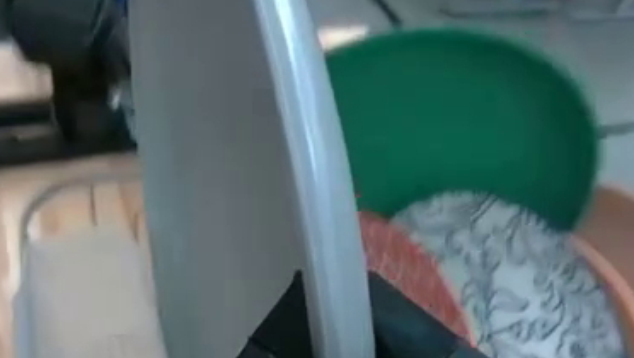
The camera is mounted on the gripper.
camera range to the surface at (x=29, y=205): 18.3 inches
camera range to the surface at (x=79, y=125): 19.4 inches
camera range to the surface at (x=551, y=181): 13.9 inches
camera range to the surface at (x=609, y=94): 95.3 inches
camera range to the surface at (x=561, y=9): 112.7 inches
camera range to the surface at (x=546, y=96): 13.1 inches
